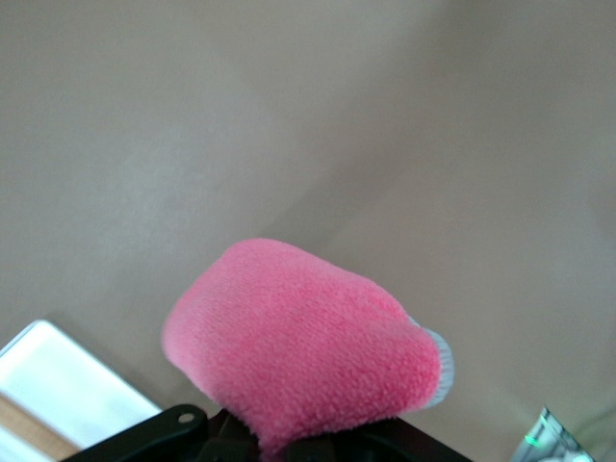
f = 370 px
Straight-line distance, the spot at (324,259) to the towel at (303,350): 12 inches.
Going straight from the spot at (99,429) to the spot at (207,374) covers 12 inches.
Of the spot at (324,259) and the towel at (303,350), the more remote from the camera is the spot at (324,259).
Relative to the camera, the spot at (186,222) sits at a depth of 15 inches.
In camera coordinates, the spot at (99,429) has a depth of 13 inches.
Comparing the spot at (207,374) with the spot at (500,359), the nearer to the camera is the spot at (207,374).
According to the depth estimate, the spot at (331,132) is 17 inches from the camera.
